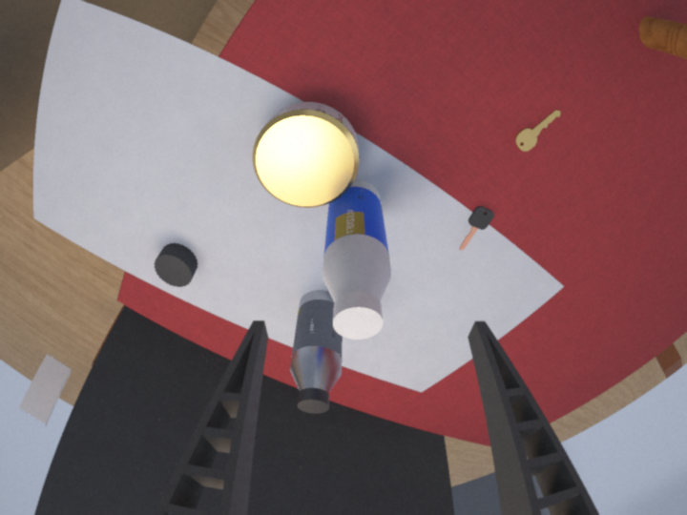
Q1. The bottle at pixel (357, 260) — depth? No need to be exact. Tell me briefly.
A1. Roughly 216 millimetres from the viewpoint.

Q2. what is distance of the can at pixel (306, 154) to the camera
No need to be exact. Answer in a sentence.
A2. Its depth is about 251 millimetres.

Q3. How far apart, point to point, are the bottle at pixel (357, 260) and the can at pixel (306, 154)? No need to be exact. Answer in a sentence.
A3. It comes to 95 millimetres.

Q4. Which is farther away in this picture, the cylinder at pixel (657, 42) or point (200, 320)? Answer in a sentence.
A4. Point (200, 320) sits farther back.

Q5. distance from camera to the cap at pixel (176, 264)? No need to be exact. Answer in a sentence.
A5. The depth is 339 millimetres.

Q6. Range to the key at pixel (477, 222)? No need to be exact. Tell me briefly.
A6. Around 323 millimetres.

